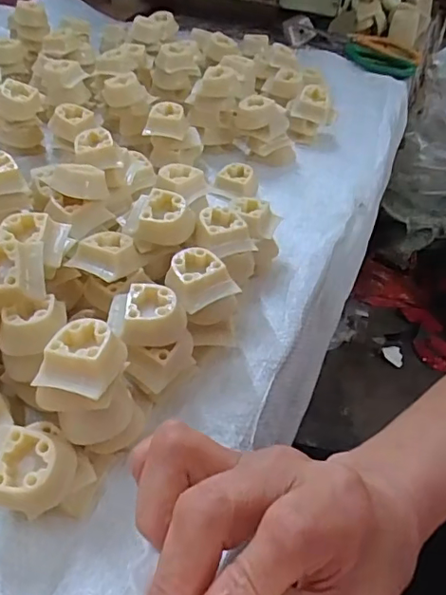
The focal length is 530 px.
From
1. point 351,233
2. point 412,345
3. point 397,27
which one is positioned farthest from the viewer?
point 412,345

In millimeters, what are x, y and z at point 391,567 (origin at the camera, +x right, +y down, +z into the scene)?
(58, 92, 189)

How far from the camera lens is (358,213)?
0.518 m

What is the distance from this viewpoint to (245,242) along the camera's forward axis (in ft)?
1.238

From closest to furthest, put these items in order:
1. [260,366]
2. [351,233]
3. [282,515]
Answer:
[282,515] < [260,366] < [351,233]

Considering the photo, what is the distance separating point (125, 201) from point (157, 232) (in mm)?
85

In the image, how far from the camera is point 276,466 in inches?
7.46

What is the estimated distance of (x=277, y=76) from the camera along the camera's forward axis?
60.1 centimetres

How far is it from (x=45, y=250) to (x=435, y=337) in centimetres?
123.6

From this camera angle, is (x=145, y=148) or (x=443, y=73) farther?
(x=443, y=73)

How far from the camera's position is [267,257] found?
0.416m

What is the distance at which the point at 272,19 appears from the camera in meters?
0.818

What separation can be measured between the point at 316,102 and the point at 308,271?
23.2 centimetres

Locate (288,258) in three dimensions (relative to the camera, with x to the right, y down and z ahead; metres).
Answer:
(0.054, -0.033, 0.444)

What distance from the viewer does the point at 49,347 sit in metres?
0.270

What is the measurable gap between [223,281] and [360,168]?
0.941ft

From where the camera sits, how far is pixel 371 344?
4.340ft

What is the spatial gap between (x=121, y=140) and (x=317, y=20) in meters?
0.430

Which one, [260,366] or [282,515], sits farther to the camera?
[260,366]

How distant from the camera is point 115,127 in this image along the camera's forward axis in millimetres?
577

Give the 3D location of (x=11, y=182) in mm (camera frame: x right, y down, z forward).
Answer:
(-158, -86, 391)

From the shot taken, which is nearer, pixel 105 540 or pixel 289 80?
pixel 105 540

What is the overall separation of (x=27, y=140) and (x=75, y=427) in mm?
366
